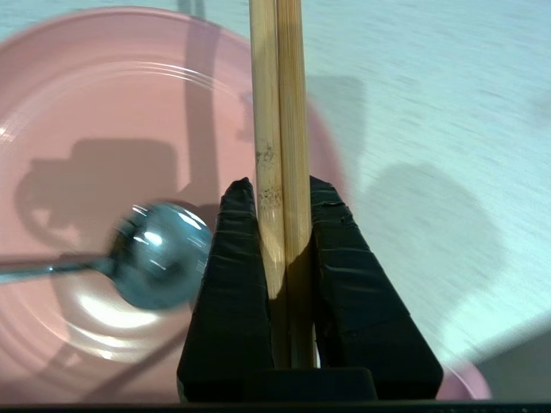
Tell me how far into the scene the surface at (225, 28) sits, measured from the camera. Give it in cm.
Approx. 21.8 centimeters.
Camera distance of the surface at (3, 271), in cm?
Approx. 16.8 centimeters.
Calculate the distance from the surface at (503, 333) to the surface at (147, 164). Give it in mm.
Approx. 227 millimeters.
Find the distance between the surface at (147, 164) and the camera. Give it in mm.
Approx. 192 millimeters.
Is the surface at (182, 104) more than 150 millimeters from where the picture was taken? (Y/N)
Y.
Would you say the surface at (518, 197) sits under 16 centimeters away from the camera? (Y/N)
N.
